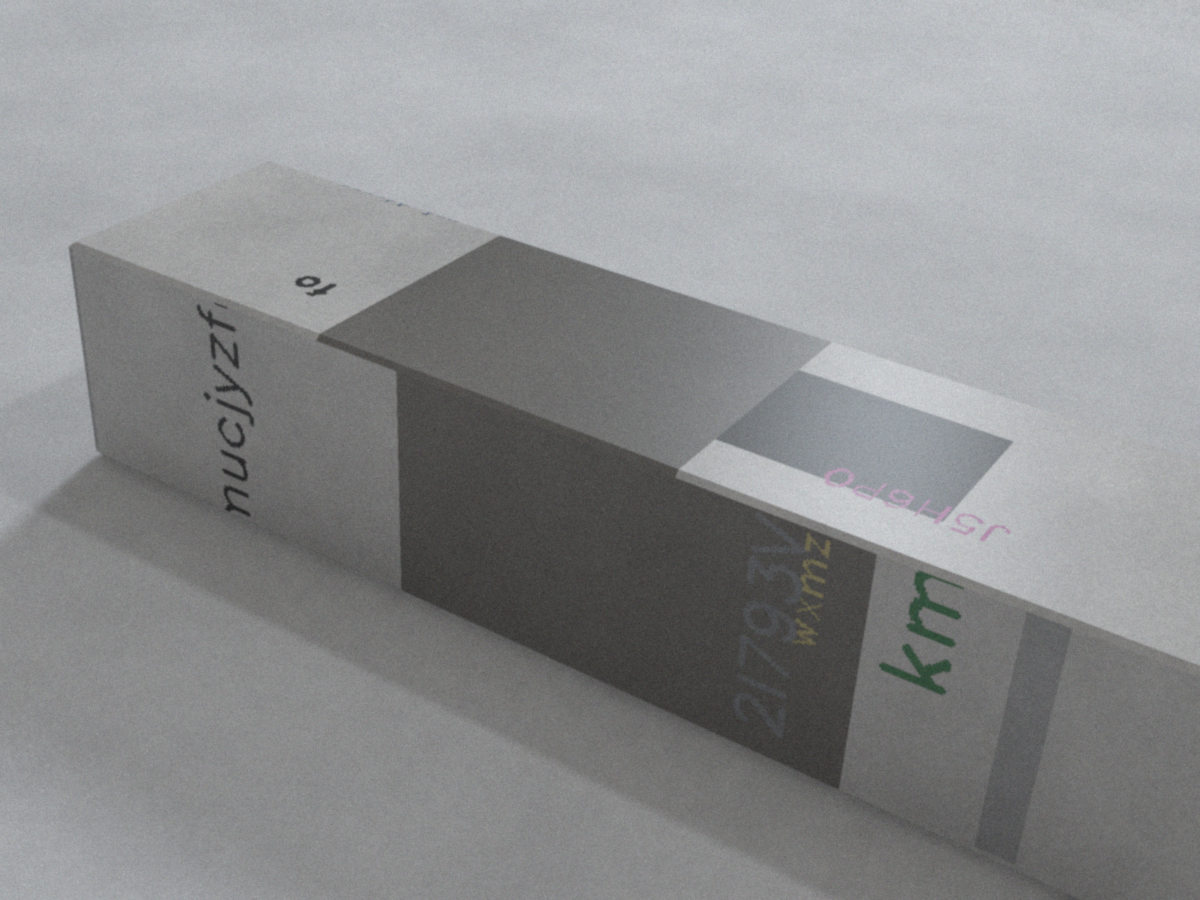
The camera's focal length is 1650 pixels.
- true distance pixel [46, 604] to pixel [327, 277] (cm): 6.2
- distance pixel [563, 183] to pixel [256, 787] (cm): 20.2
- pixel [526, 426] to pixel [479, 144] straight line (cm): 19.6
- depth at pixel [369, 176] (cm): 37.3
